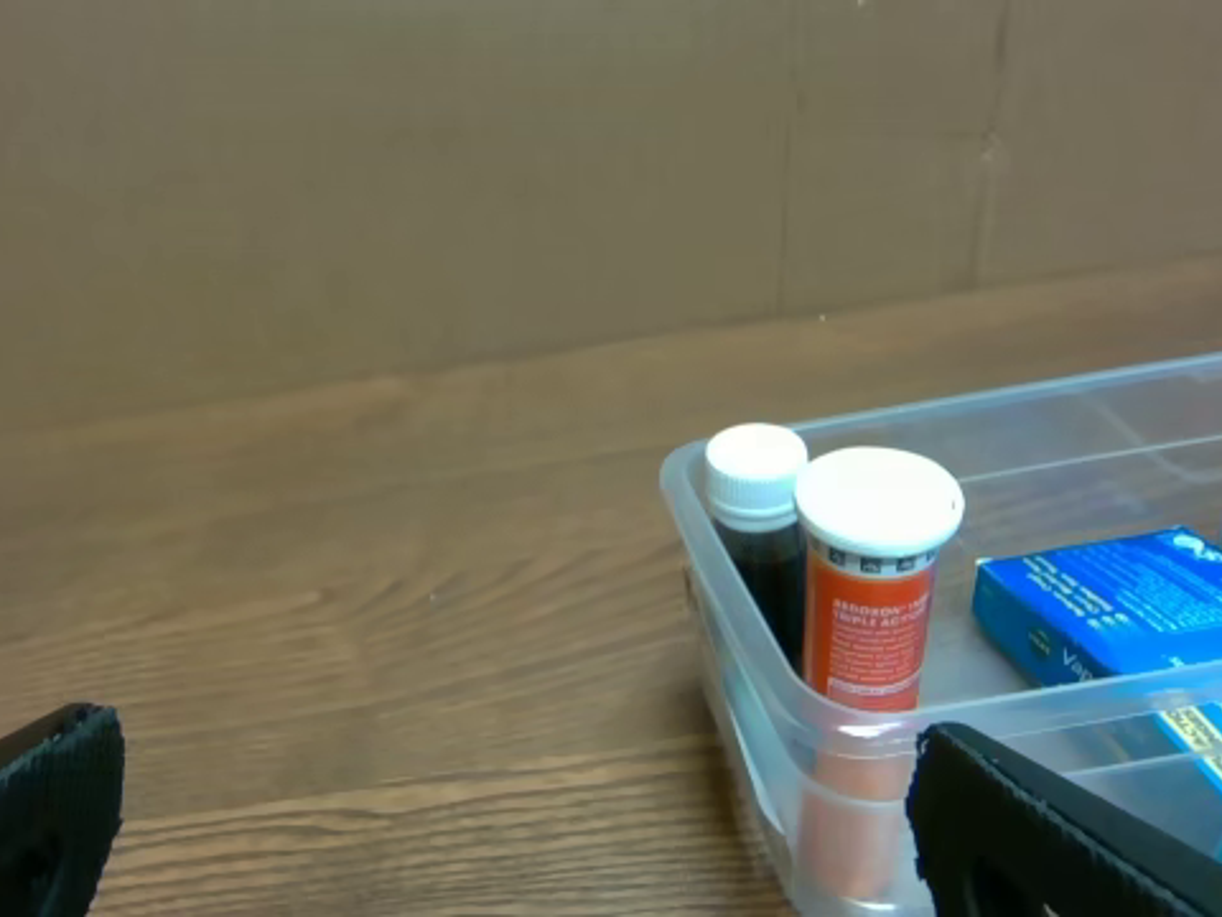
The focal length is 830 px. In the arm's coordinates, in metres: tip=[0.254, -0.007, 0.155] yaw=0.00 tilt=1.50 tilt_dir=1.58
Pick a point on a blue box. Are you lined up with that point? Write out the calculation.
Blue box: pixel (1136, 607)
Spot straight below the gripper: below the image
Gap right in the image ≈ 0.193 m
Gap up in the image ≈ 0.147 m
Image right, in the arm's axes = (cos(yaw), sin(yaw)) = (cos(0.00), sin(0.00)) = (1.000, 0.000)
Image up, in the arm's axes = (-sin(yaw), cos(yaw)) = (0.000, 1.000)
Move = gap right × image right + gap up × image up = 0.193 × (1.000, 0.000) + 0.147 × (0.000, 1.000) = (0.193, 0.147) m
Goal = tip + move = (0.254, -0.007) + (0.193, 0.147) = (0.447, 0.140) m
Length of the move = √(0.193² + 0.147²) = 0.243 m
Lined up (within 0.02 m)? 0.243 ≥ 0.02, so no
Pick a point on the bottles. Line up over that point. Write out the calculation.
Bottles: pixel (877, 574)
Spot straight below the gripper: below the image
Gap right in the image ≈ 0.070 m
Gap up in the image ≈ 0.069 m
Image right, in the arm's axes = (cos(yaw), sin(yaw)) = (cos(0.00), sin(0.00)) = (1.000, 0.000)
Image up, in the arm's axes = (-sin(yaw), cos(yaw)) = (0.000, 1.000)
Move = gap right × image right + gap up × image up = 0.070 × (1.000, 0.000) + 0.069 × (0.000, 1.000) = (0.070, 0.069) m
Goal = tip + move = (0.254, -0.007) + (0.070, 0.069) = (0.324, 0.062) m
Length of the move = √(0.070² + 0.069²) = 0.098 m
Lined up to begin with (within 0.02 m)? 0.098 ≥ 0.02, so no
